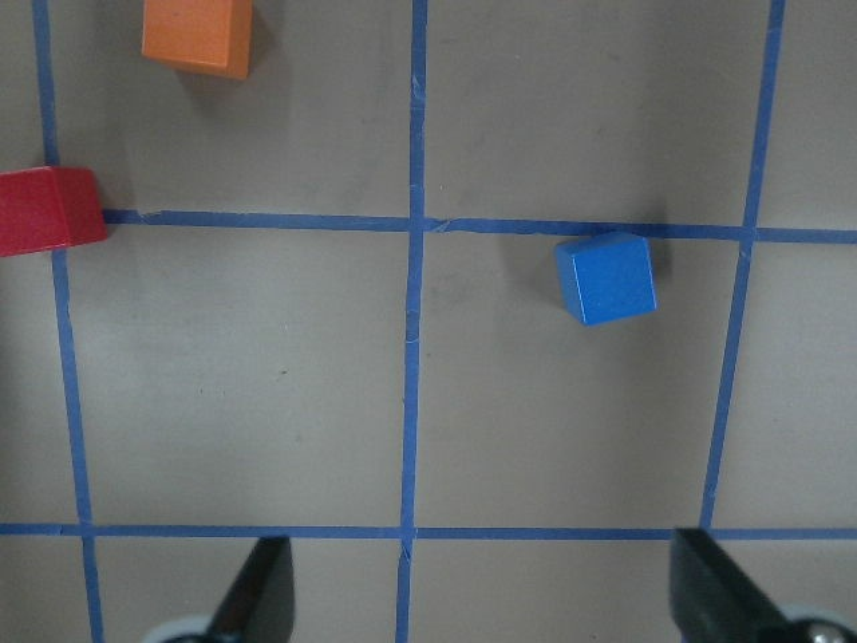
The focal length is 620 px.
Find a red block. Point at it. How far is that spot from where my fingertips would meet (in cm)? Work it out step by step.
Where the fingertips would meet: at (477, 545), depth ≈ 16.0 cm
Red block: at (48, 204), depth ≈ 37.2 cm
Ahead = object depth − fingertip depth = 37.2 − 16.0 = 21.2 cm
Right of the fingertips ≈ -24.1 cm
Down from the fingertips ≈ -12.8 cm
Distance = √(ahead² + right² + down²) = √(21.2² + (-24.1)² + (-12.8)²) = 34.6 cm
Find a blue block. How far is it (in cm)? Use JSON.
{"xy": [605, 268], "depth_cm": 39.4}
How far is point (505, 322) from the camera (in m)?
0.451
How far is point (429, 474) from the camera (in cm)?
47.5
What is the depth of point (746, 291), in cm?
45.3
